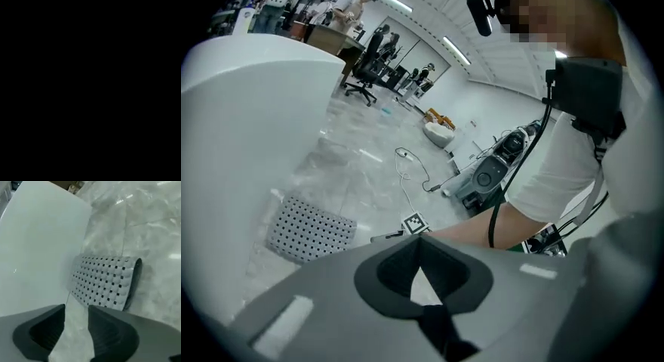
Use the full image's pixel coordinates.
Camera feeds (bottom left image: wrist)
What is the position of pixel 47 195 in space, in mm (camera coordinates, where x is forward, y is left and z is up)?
(392, 269, 503)

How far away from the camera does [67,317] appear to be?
0.586 m

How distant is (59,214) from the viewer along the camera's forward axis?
0.477 m

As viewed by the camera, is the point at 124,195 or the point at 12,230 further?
the point at 124,195

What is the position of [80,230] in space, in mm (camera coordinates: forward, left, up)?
(601, 70, 308)

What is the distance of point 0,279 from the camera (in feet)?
1.080

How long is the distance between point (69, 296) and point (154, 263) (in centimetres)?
56.6

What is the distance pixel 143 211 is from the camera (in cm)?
29.6

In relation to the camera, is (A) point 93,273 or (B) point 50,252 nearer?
(A) point 93,273

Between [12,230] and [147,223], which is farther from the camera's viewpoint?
[12,230]

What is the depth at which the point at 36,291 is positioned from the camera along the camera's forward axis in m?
0.480

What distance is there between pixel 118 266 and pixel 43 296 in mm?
504

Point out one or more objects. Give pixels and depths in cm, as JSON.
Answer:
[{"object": "mat", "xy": [109, 281], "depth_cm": 30.1}]

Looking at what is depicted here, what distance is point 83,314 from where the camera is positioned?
0.475 m

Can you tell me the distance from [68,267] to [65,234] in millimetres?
235

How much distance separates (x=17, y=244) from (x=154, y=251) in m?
0.636

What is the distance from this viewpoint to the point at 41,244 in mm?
450

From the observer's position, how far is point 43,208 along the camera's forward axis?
0.400m
